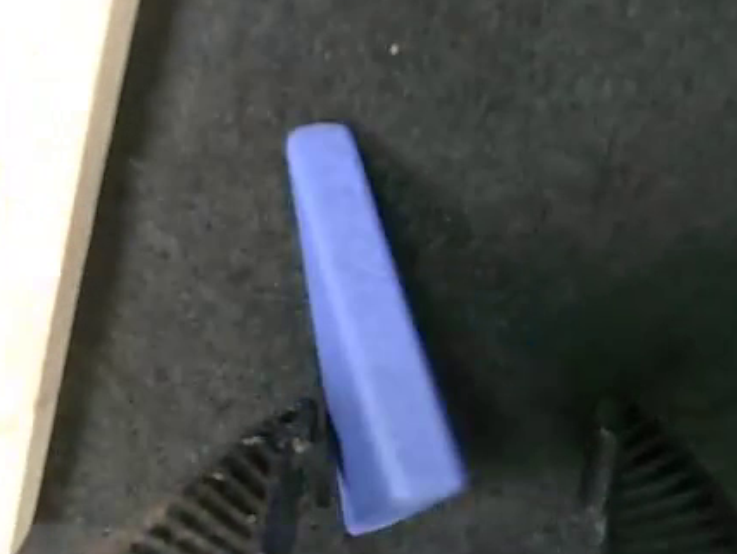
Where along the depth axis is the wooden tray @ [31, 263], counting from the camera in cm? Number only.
10.2

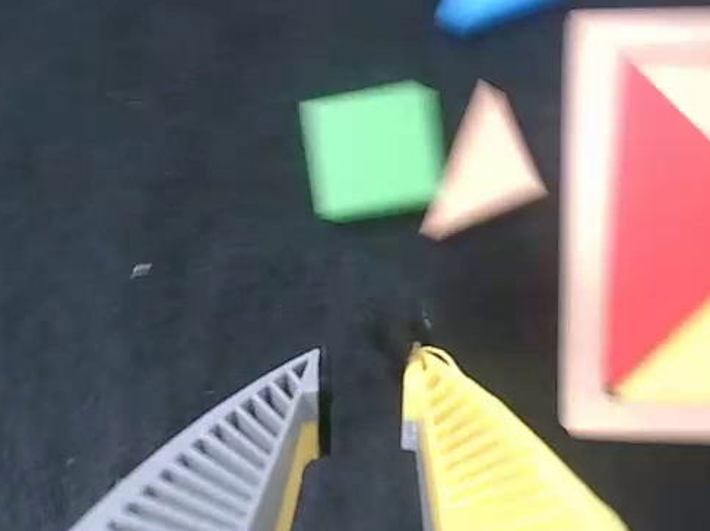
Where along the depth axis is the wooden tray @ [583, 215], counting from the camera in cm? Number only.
18.4

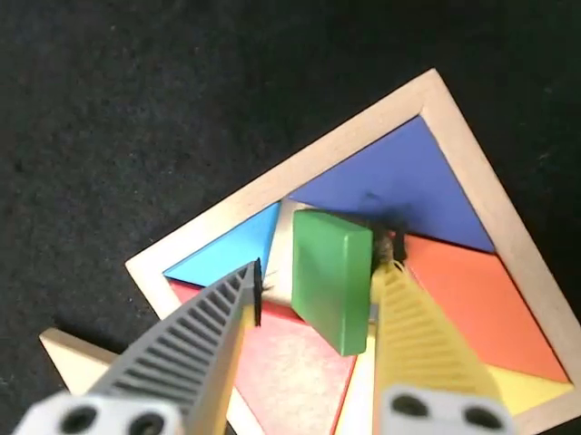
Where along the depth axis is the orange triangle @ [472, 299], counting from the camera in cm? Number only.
13.3

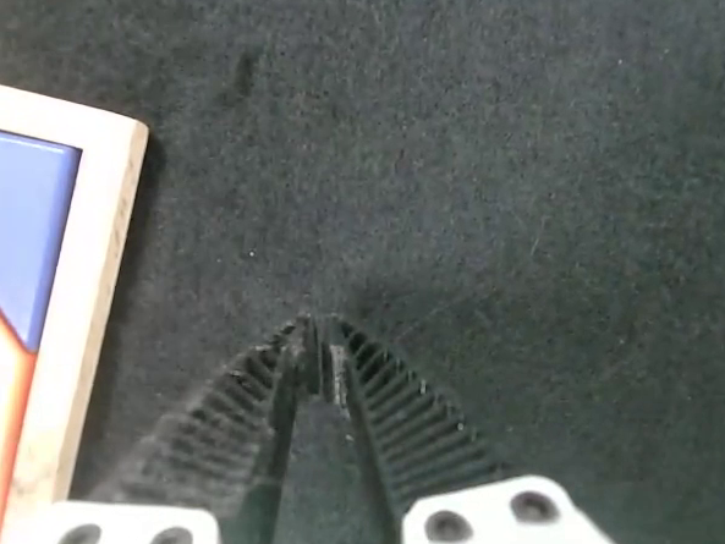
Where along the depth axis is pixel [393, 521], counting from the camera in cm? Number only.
8.1

